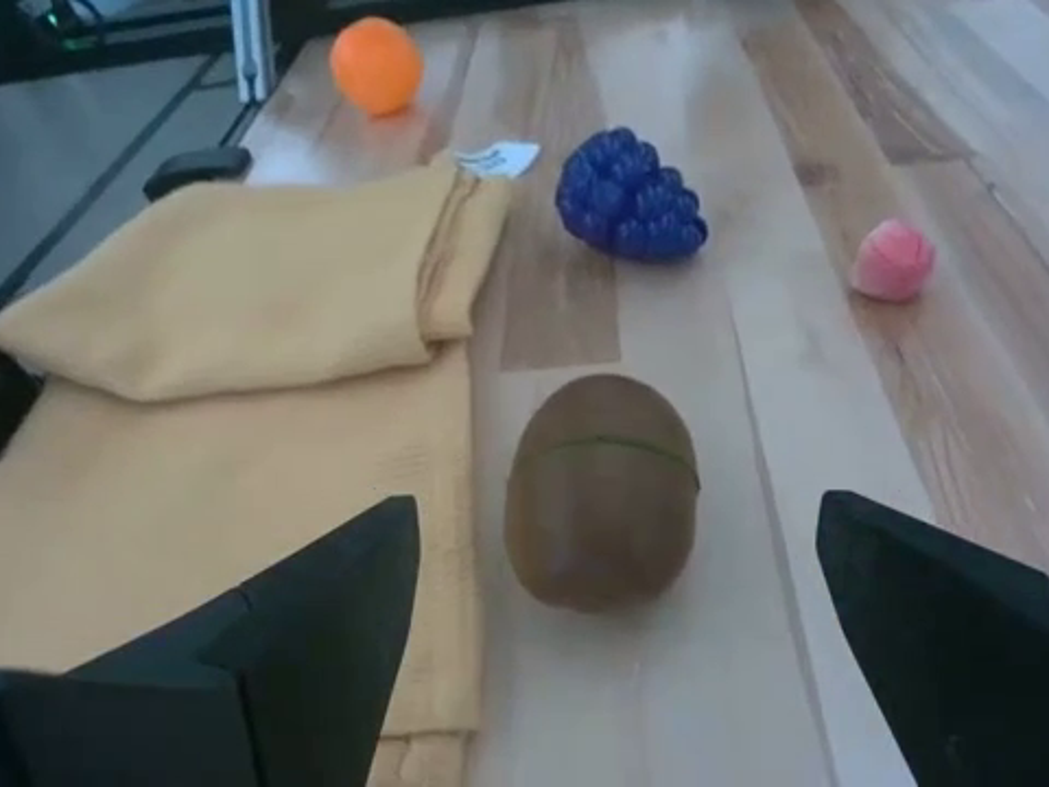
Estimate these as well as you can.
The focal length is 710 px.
Tell me which of the brown kiwi located at 606,486 and the small pink fruit located at 894,261 sits nearer to the lens. -> The closer one is the brown kiwi.
What does the small pink fruit located at 894,261 measure across? -> About 26 millimetres.
Give me the width of the brown kiwi located at 606,486, please. -> roughly 49 millimetres
